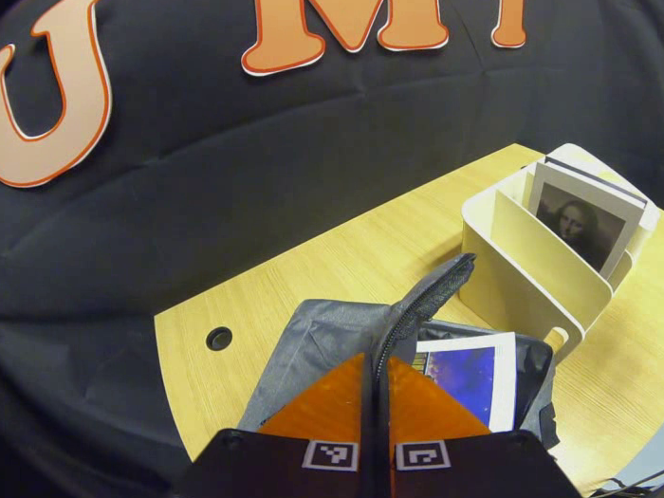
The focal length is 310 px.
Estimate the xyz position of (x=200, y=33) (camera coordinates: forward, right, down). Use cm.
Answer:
(26.4, -18.0, -30.3)

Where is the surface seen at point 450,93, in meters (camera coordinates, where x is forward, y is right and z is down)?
(0.527, 0.242, -0.375)

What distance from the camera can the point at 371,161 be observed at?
579 millimetres

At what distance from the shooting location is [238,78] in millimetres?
341

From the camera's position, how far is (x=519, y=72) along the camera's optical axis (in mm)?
543

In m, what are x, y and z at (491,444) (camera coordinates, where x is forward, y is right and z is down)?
(0.060, 0.042, 0.064)

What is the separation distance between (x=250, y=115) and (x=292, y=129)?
0.254 ft

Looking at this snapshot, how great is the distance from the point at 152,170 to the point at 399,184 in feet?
1.706

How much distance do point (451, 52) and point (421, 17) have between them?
0.121 metres

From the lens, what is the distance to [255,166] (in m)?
0.469

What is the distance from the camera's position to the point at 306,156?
0.501 metres

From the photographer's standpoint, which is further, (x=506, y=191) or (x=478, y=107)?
(x=478, y=107)

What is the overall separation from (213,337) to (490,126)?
867 mm

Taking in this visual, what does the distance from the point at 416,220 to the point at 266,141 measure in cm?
37.3

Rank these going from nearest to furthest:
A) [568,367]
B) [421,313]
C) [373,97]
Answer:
[421,313], [568,367], [373,97]

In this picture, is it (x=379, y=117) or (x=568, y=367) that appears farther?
(x=379, y=117)

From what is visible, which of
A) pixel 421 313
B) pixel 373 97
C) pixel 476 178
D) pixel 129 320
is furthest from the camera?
pixel 476 178

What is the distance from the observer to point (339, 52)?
14.61 inches

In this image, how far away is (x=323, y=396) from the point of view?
0.343 feet

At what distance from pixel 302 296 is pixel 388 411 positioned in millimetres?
478

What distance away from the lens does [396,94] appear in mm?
479

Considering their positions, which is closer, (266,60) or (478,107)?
(266,60)

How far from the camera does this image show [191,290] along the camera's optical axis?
1.972 ft
